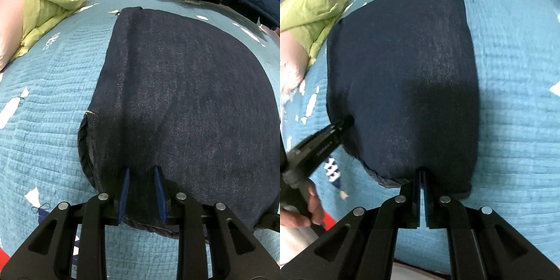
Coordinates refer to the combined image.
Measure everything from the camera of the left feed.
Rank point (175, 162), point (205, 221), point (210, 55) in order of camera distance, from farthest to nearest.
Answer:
point (210, 55) > point (175, 162) > point (205, 221)

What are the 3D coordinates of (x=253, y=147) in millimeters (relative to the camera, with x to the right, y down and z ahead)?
(154, 10, 131)

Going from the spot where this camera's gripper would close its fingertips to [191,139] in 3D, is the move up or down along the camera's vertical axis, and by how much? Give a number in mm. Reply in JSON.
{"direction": "up", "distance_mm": 35}

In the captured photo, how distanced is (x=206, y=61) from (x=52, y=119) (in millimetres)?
267

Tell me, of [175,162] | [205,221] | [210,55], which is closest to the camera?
[205,221]

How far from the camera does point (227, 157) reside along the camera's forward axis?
5.11 inches

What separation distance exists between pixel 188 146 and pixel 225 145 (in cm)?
4.9

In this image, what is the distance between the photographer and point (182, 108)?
145 millimetres

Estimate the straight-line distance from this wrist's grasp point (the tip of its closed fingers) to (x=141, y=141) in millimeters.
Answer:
33

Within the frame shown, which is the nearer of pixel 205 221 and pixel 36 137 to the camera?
pixel 205 221

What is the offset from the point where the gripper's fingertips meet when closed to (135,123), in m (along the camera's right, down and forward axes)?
(-0.005, -0.051, 0.008)

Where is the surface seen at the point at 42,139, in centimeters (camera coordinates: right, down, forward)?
(-15.9, -0.1, 17.3)

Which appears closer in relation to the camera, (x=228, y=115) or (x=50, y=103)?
(x=228, y=115)

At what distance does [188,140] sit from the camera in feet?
0.45

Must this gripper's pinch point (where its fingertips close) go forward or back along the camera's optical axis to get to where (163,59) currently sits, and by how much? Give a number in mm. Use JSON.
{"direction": "forward", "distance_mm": 32}

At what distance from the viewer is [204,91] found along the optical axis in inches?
5.92

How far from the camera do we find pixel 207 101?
14.7 cm

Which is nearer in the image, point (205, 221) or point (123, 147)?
point (205, 221)

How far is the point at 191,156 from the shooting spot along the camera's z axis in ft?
0.43

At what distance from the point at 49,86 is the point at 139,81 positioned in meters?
0.19

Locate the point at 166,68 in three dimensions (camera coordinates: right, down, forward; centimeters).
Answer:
(3.5, -9.7, 15.9)

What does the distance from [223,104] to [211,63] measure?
0.08 m

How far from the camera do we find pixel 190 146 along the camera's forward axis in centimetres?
13.5

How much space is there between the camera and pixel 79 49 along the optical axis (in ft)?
0.78

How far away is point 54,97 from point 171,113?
0.20 m

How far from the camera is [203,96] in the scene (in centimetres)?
14.9

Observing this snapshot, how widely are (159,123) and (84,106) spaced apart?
0.402 ft
